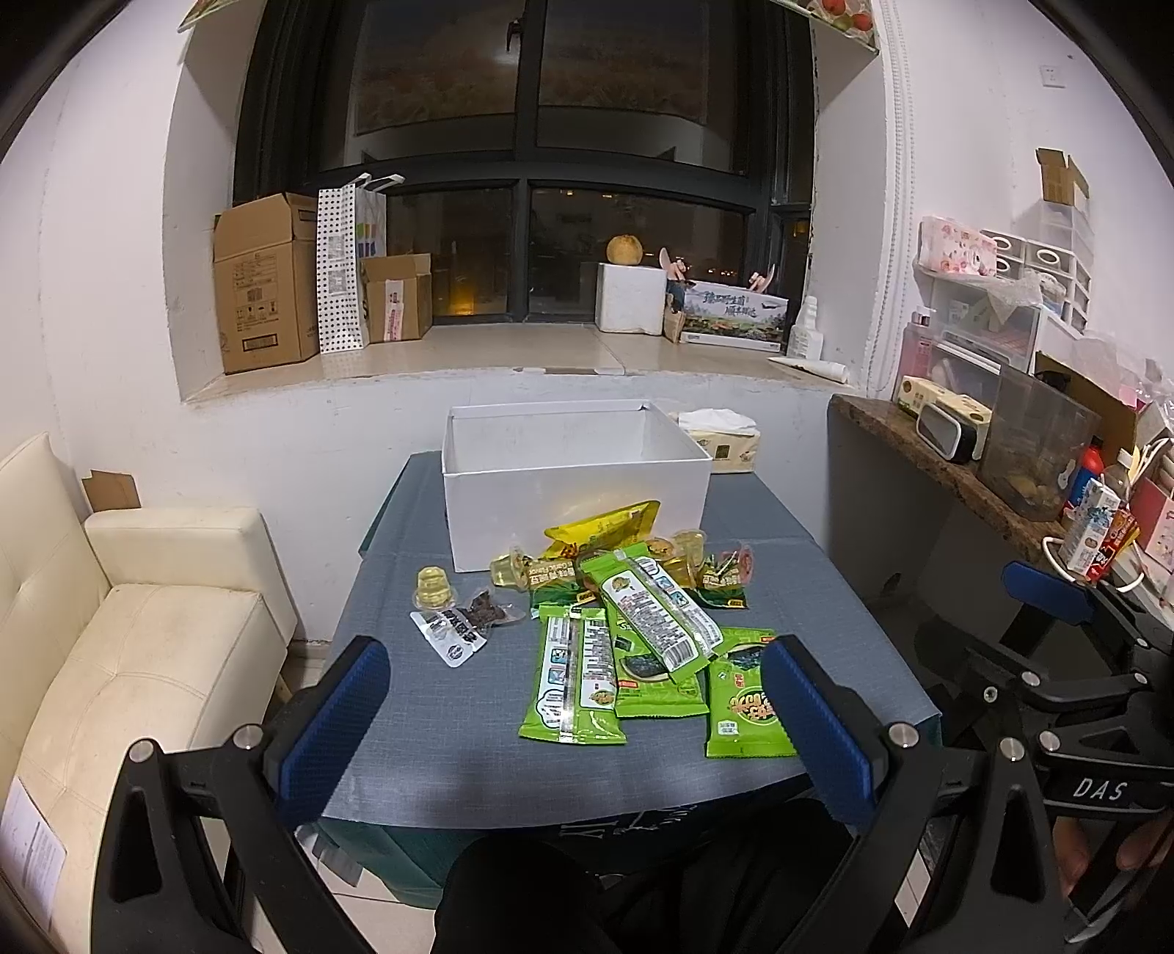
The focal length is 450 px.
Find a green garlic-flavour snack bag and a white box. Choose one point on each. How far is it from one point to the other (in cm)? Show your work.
Green garlic-flavour snack bag: pixel (743, 723), depth ≈ 31.1 cm
White box: pixel (572, 478), depth ≈ 45.3 cm
Gap in the image plane ≈ 24.2 cm
Depth gap = 45.3 - 31.1 = 14.2 cm
Straight-line distance = √(gap in the image plane² + depth gap²) = √(24.2² + 14.2²) = 28.1 cm
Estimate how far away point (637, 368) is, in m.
0.787
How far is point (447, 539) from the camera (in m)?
0.534
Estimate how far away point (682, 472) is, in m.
0.477
